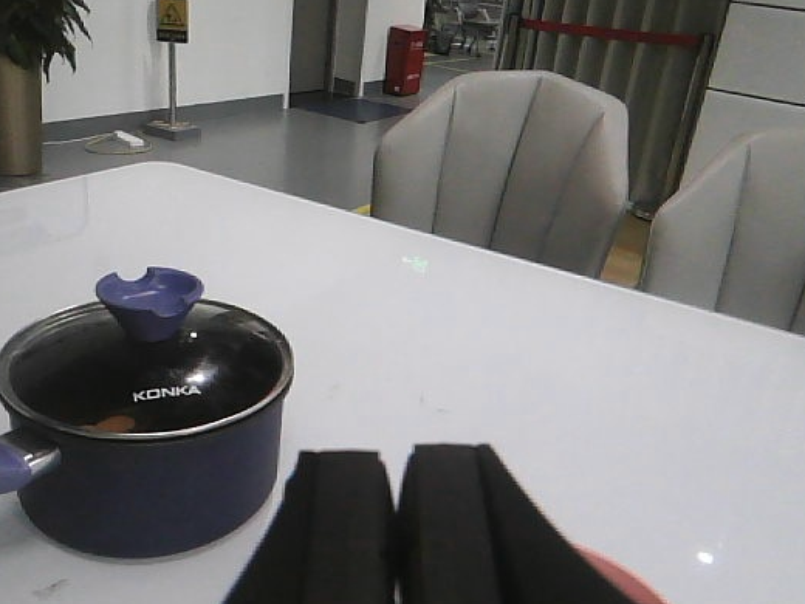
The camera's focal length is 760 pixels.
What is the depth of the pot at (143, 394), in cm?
42.5
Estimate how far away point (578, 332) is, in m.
0.79
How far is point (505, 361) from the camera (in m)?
0.71
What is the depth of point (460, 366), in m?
0.69
